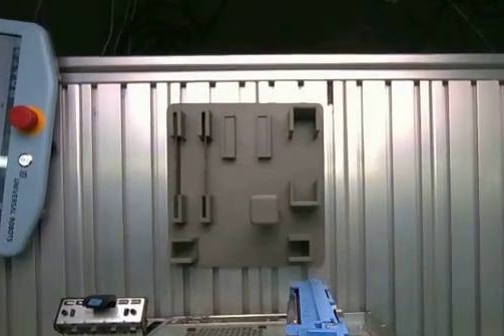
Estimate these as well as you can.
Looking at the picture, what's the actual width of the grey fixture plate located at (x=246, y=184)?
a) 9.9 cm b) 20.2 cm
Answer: b) 20.2 cm
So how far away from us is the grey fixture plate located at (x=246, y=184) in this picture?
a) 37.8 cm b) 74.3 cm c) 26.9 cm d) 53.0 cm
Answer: d) 53.0 cm
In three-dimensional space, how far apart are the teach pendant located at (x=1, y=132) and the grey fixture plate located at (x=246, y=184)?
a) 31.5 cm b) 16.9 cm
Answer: a) 31.5 cm
